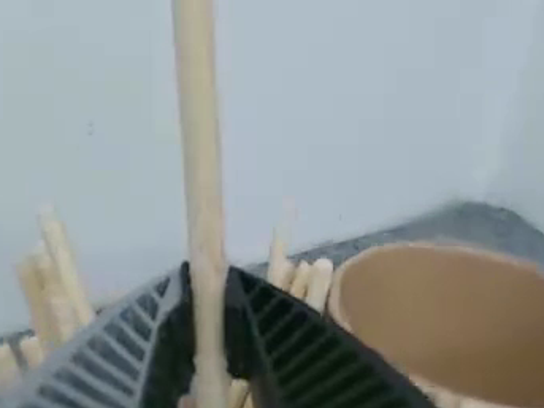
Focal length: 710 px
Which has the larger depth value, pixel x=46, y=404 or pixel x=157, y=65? pixel x=157, y=65
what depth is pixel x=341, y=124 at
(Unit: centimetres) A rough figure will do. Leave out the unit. 55
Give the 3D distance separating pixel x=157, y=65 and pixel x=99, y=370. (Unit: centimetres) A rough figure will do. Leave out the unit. 34
